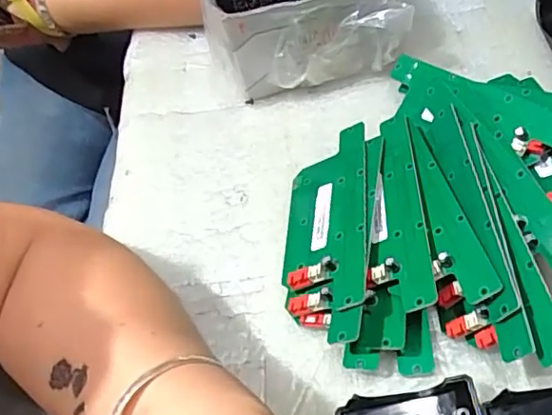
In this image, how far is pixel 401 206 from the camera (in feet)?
1.057

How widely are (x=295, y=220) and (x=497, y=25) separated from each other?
0.239 meters

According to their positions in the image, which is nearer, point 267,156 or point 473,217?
point 473,217

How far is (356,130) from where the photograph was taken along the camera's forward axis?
0.372 meters

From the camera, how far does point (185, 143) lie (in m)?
0.421

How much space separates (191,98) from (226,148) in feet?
0.205

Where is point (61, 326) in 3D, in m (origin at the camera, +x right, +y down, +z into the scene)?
(-0.096, 0.053, 0.277)

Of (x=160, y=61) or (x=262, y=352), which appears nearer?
(x=262, y=352)

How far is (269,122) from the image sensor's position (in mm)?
418

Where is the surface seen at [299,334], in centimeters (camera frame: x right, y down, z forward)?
(1.3, 7.0, 32.4)

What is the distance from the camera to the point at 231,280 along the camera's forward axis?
0.354 metres

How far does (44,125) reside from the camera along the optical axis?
0.801m

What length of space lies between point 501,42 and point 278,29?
17.7 cm

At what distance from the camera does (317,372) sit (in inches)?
12.16

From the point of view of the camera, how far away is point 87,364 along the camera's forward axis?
262 millimetres

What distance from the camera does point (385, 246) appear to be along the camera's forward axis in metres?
0.316

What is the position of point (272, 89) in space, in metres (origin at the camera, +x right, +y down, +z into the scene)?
(-0.002, -0.087, 0.426)

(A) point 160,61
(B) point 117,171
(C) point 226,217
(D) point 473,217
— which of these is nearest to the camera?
(D) point 473,217

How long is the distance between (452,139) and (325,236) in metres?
0.097

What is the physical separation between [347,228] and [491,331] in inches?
3.69

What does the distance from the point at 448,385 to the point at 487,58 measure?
257mm

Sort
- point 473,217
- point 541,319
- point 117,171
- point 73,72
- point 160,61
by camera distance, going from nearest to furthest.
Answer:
point 541,319 → point 473,217 → point 117,171 → point 160,61 → point 73,72

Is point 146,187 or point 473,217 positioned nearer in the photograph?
point 473,217
